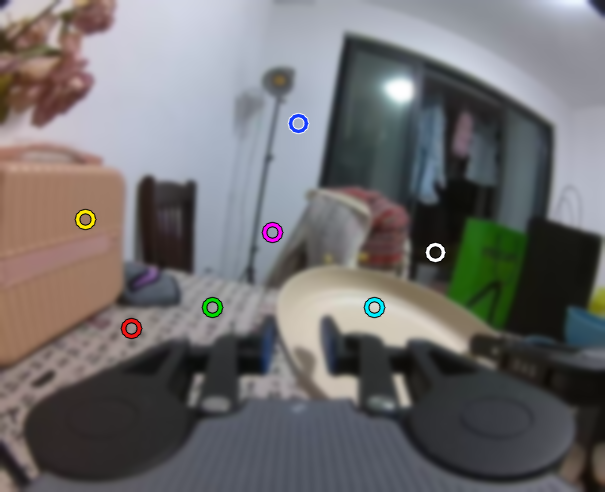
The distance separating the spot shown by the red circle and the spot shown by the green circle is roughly 17.7 cm.
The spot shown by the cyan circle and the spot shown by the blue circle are 185.3 cm apart.
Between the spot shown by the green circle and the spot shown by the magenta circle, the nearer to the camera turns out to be the spot shown by the green circle.
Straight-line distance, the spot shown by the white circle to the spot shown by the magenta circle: 256.5 cm.
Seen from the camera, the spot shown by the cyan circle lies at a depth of 22.7 cm.
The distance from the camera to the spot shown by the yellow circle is 30.5 cm.
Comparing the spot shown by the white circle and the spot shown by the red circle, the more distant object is the spot shown by the white circle.
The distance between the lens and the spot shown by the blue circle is 182.4 cm.
